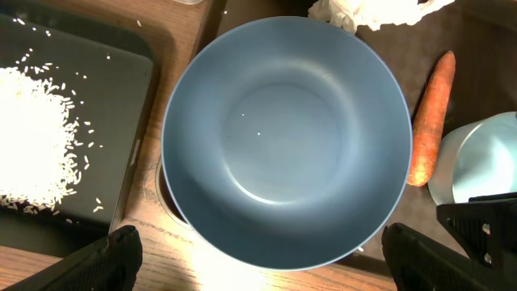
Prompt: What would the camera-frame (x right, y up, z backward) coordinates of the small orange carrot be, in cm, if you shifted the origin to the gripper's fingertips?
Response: (15.9, 5.3, -14.9)

